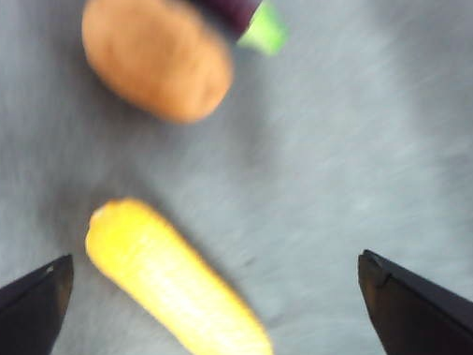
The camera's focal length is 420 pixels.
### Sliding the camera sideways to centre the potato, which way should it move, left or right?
Left.

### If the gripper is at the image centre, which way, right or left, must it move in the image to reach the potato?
Left.

